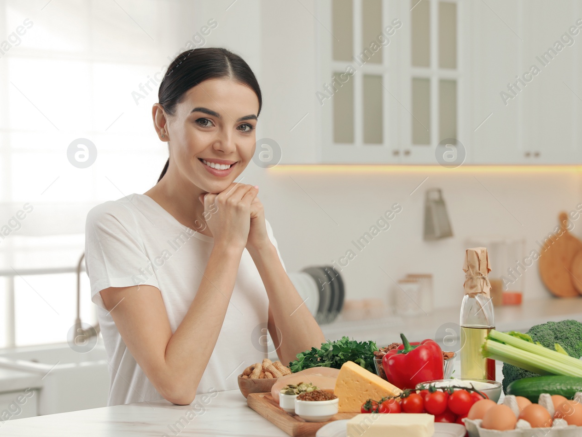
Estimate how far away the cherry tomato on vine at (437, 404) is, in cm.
115.5
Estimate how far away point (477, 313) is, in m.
1.312
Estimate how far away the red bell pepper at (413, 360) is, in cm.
132.8
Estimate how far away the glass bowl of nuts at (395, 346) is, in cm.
139.9
